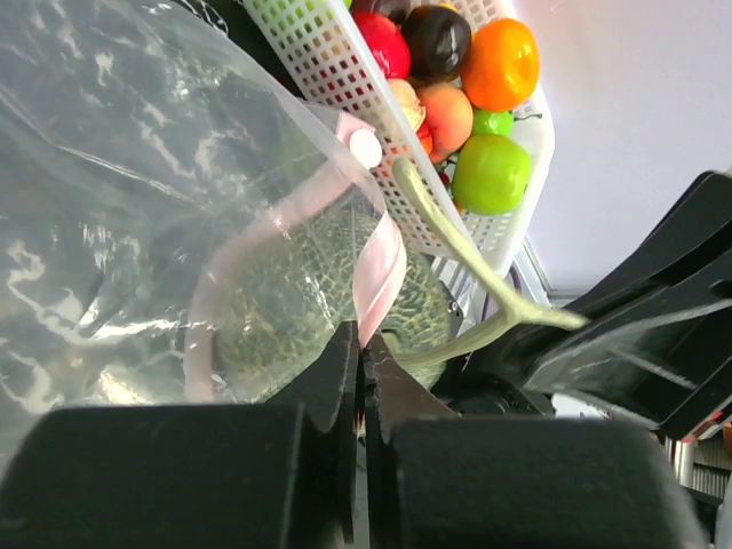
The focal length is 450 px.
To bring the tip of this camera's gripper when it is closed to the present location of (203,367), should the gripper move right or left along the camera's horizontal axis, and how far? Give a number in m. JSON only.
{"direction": "left", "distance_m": 0.118}

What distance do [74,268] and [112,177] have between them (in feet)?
0.22

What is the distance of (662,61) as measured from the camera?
434mm

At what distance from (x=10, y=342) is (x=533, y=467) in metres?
0.29

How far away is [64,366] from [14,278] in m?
0.06

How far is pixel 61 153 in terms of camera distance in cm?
27.2

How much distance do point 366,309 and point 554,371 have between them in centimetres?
8.0

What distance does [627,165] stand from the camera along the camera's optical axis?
0.53 metres

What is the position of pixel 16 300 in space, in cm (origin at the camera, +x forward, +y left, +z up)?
(24.2, 19.3, -1.2)

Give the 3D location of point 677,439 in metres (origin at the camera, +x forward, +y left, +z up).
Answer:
(0.184, -0.129, -0.067)

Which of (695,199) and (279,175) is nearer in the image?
(695,199)

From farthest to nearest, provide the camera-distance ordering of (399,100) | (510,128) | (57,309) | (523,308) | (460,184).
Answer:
(510,128)
(460,184)
(399,100)
(57,309)
(523,308)

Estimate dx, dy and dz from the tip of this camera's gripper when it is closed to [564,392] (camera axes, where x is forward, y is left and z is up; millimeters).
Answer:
(27, -80, -26)

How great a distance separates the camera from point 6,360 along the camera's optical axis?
9.32 inches

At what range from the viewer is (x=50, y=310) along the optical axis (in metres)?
0.26

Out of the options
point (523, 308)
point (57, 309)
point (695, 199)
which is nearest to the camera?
point (523, 308)

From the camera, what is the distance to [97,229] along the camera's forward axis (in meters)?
0.29

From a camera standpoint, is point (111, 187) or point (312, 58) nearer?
point (111, 187)

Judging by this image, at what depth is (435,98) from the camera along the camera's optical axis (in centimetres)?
40.3

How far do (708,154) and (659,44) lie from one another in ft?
0.46

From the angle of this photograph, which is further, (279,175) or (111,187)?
(279,175)

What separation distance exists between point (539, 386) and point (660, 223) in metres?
0.09

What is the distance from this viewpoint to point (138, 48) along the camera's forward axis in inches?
11.63

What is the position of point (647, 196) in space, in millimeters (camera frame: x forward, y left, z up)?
(551, -349, 103)

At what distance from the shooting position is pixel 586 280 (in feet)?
2.32

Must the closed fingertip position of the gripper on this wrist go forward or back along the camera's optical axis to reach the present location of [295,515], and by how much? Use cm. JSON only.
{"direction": "back", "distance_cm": 11.1}

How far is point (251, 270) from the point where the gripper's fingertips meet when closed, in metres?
0.21
